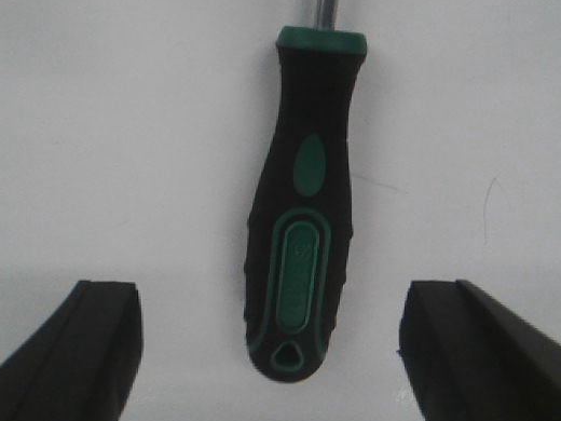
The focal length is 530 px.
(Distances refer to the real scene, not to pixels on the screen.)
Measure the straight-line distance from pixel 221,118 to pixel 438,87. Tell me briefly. The straight-line distance between pixel 221,118 and pixel 438,87 is 7.0 cm.
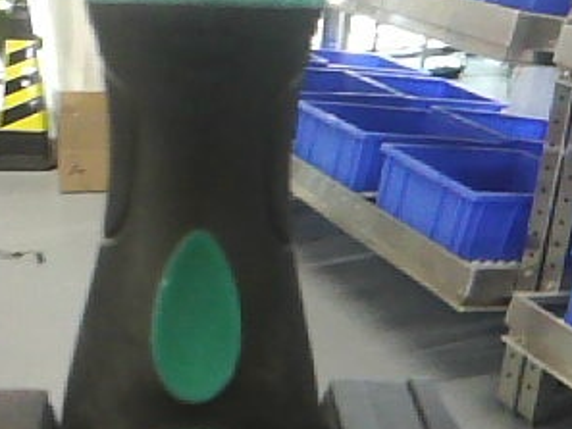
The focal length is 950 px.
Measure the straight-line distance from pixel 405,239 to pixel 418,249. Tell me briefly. The straight-line distance between pixel 405,239 and pixel 418,249 is 5.1 cm.
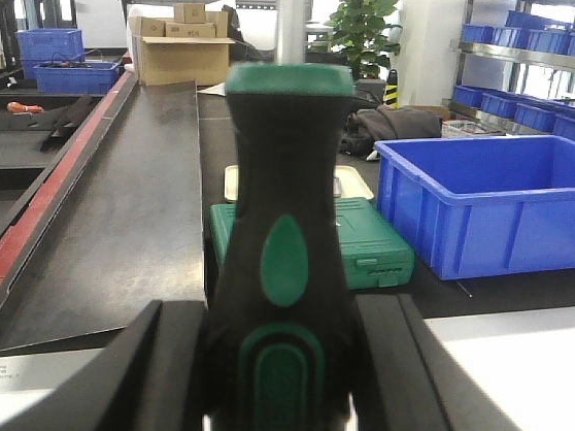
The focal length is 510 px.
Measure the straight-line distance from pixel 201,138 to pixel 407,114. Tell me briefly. The straight-line distance between pixel 201,138 and pixel 407,114 is 69.2 cm.
